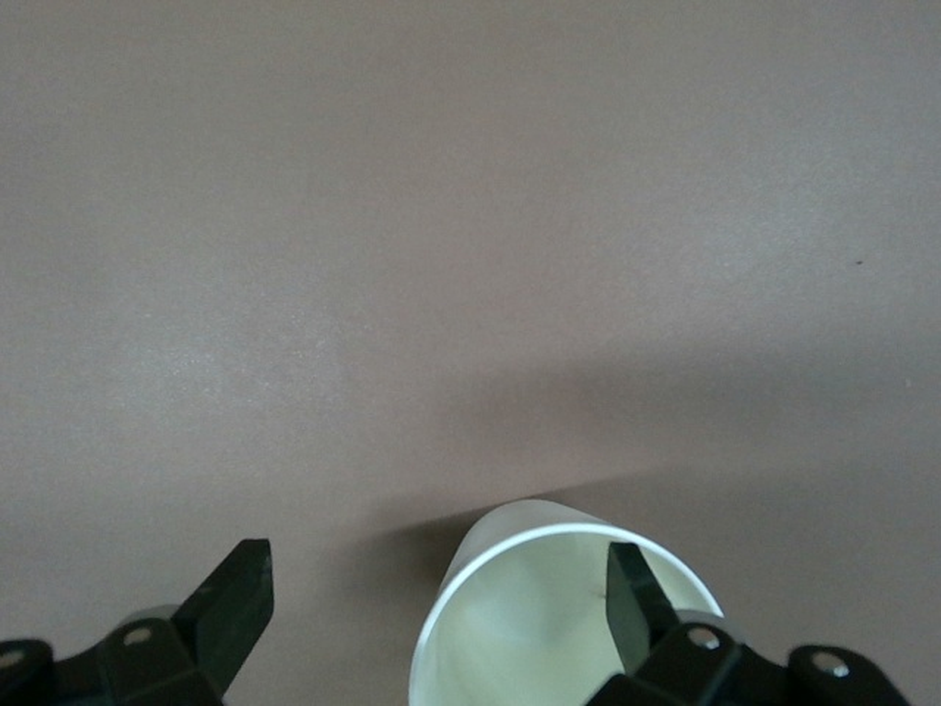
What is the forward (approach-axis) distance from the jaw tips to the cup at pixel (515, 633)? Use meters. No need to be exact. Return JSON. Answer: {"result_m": 0.04}
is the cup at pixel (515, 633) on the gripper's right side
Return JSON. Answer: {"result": true}
